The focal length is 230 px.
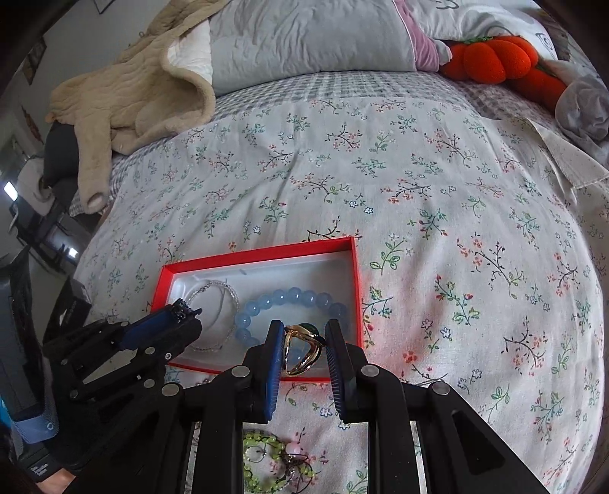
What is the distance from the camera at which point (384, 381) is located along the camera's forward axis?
0.227 ft

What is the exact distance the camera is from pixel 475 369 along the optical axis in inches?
5.38

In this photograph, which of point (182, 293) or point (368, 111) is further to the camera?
point (368, 111)

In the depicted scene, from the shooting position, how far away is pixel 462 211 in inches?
7.94

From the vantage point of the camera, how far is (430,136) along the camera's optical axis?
27.3 centimetres

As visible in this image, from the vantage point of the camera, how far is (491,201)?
19.9 cm

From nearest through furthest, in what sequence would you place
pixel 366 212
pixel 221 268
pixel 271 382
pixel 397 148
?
pixel 271 382 < pixel 221 268 < pixel 366 212 < pixel 397 148

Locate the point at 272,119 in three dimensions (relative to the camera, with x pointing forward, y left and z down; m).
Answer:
(0.347, 0.057, -0.258)

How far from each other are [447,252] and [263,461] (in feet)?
0.794

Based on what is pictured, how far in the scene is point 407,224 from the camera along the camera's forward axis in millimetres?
214

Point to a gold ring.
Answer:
(301,352)

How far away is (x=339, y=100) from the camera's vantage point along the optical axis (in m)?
0.321

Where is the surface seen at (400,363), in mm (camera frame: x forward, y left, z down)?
(157, -72, 73)

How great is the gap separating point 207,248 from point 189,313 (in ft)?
0.382

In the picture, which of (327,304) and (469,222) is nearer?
(327,304)

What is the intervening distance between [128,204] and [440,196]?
24.41 inches

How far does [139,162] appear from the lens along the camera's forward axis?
0.465 m

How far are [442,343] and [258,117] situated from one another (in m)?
0.429
